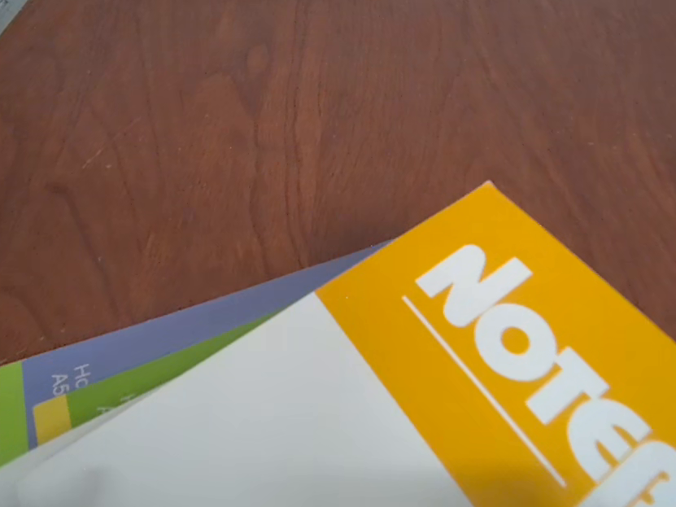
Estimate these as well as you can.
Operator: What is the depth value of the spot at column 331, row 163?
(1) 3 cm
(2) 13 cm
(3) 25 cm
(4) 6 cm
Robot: (3) 25 cm
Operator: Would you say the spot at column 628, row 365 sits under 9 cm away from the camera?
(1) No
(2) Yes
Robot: (1) No
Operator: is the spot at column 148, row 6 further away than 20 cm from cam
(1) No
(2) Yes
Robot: (2) Yes
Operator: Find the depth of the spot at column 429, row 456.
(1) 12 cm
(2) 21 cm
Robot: (1) 12 cm
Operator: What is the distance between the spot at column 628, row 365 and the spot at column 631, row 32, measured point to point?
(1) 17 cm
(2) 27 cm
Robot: (2) 27 cm
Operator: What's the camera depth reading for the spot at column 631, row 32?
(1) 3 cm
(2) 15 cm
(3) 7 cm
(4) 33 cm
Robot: (4) 33 cm
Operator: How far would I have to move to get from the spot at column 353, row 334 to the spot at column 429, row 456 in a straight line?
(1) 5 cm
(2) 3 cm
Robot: (2) 3 cm
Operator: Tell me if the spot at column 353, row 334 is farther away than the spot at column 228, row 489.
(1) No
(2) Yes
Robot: (2) Yes
